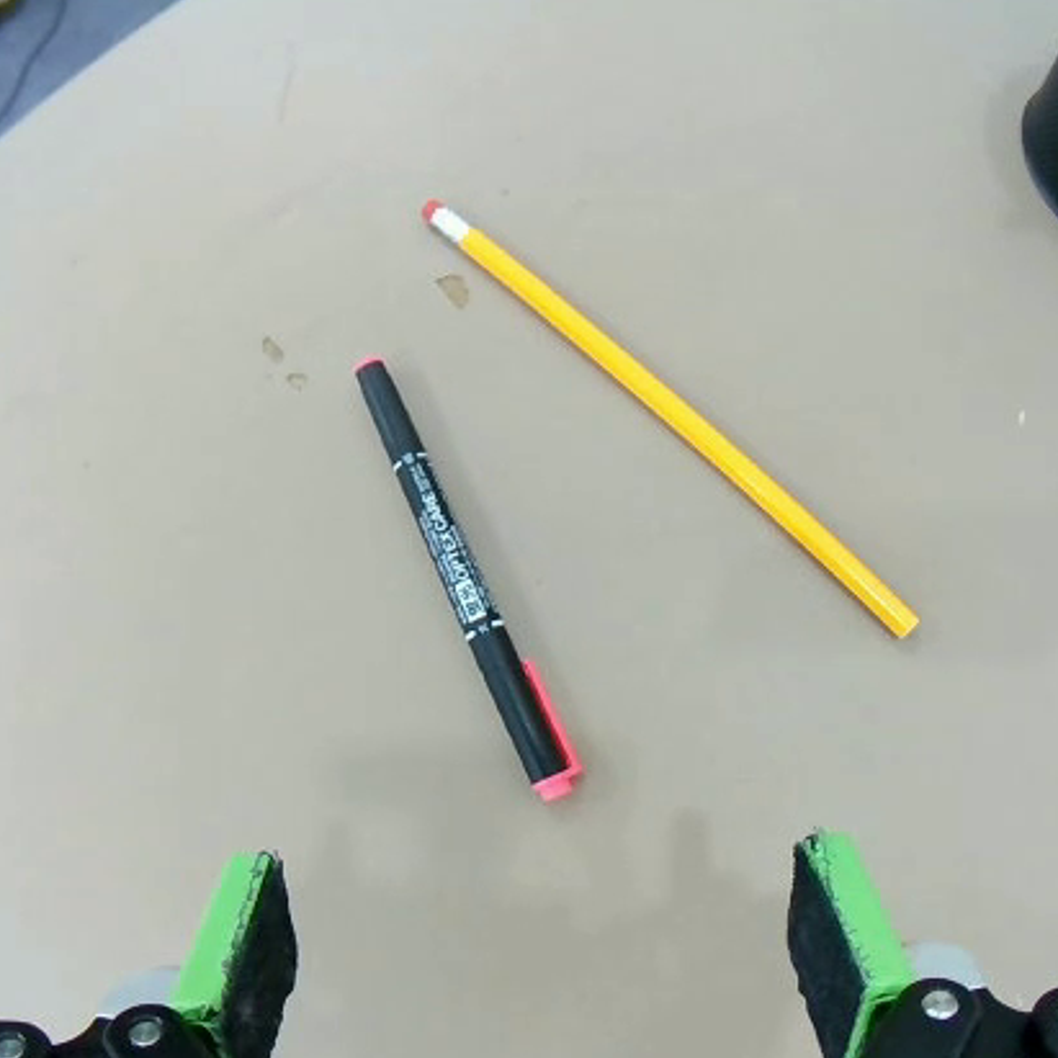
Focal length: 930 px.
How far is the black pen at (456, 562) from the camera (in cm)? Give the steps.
Real size ~ 13.3 cm
Edges: (365, 362), (563, 795)
Apparent size = sqrt((563 - 365)**2 + (795 - 362)**2) = 476 px
Depth = focal length * real size / apparent size = 930 * 13.3 / 476 = 26.0 cm
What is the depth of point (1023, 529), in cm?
23.5
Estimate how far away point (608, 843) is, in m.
0.24
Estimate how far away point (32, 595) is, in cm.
27.8
